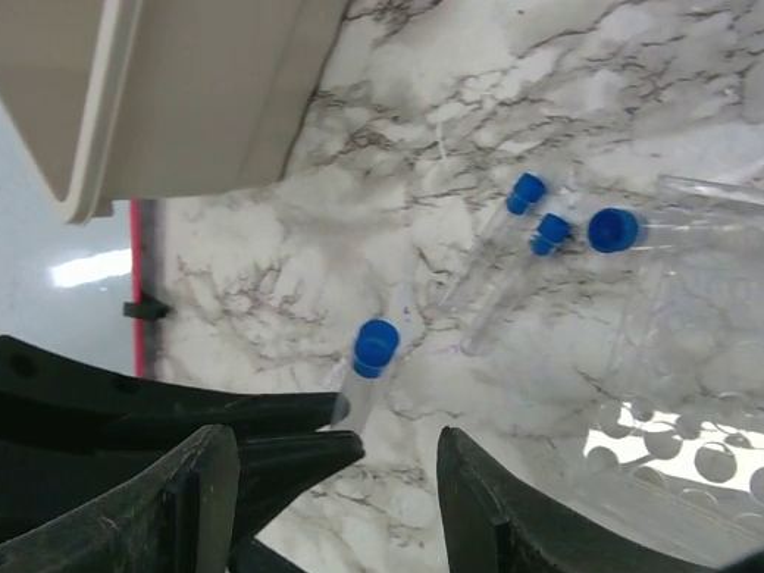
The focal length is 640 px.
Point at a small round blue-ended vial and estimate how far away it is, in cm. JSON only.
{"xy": [529, 190], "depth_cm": 29.1}
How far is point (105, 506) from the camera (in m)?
0.095
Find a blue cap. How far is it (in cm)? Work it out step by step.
Position in the image: (378, 338)
Endpoints: (362, 376), (385, 321)
Span in the image = √((385 - 362)² + (376 - 321)²) = 60 px
Physical span ≈ 1.9 cm
Distance from the camera = focal length × physical span / span in the image = 640 × 1.9 / 60 = 20.3 cm
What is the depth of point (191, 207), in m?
0.526
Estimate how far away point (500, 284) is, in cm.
31.9
